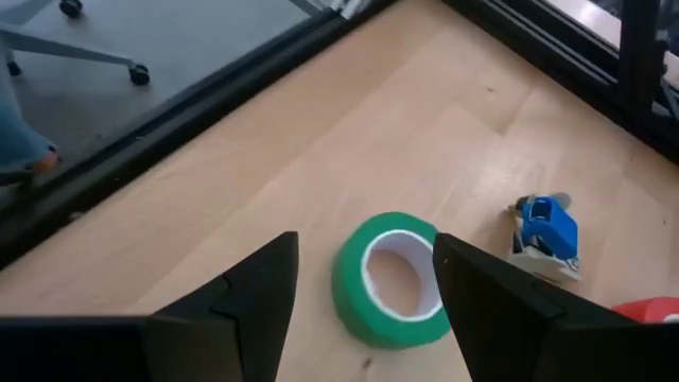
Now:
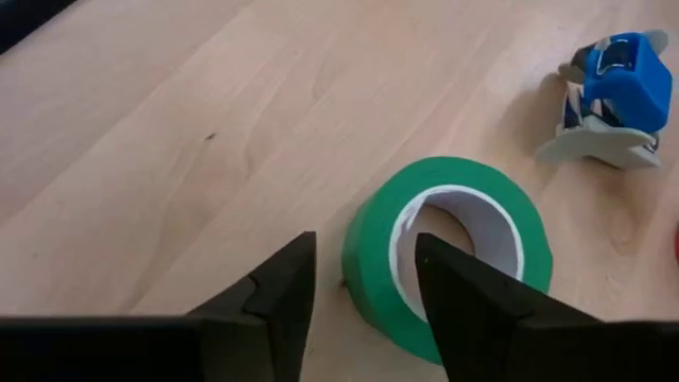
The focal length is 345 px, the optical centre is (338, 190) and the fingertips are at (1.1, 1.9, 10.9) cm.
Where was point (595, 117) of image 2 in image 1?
[533, 247]
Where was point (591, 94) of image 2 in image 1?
[528, 232]
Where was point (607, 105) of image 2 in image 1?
[540, 239]
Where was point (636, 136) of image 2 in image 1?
[559, 262]
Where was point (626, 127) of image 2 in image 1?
[552, 256]
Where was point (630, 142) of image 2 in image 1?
[557, 266]
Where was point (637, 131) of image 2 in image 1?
[559, 258]
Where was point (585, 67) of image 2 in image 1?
[523, 213]
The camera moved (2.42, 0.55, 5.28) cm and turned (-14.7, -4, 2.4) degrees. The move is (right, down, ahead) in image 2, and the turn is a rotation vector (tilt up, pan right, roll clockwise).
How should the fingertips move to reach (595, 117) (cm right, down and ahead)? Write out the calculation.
Same point in image 1: (533, 247)
Lens distortion: small, but the point shifts too little to triangulate reliably
Depth ≈ 12.2 cm
Right of the camera = (x − centre x) × depth / focal length = (595 − 338) × 12.2 / 345 = 9.1 cm
Down from the camera = (y − centre y) × depth / focal length = (117 − 190) × 12.2 / 345 = -2.6 cm
From the fingertips = (right, down, depth) − fingertips = (9.1, -2.6, 12.2) − (1.1, 1.9, 10.9) = (8.0, -4.5, 1.3) cm
Between the fingers? no
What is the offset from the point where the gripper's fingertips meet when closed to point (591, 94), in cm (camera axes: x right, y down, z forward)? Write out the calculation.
Same point in image 1: (528, 232)
Lens distortion: small
With the camera's turn undone = (528, 232) rotated by (14.7, 4, -2.4) degrees = (562, 134)
Disparity in y = 134 − 94 = 40 px
Pixels from centre = 134 − 190 = -56 px
Depth = (focal length × move down − pixels from centre × move ahead) / disparity = (345 × 0.55 − (-56) × 5.28) / 40 = (189.75 − (-295.68)) / 40 = 485.43 / 40 = 12.1 cm
Right of the camera ≈ 9.0 cm
Down from the camera ≈ -3.4 cm
From the fingertips = (right, down, depth) − fingertips = (9.0, -3.4, 12.1) − (1.1, 1.9, 10.9) = (7.9, -5.3, 1.2) cm
Between the fingers? no
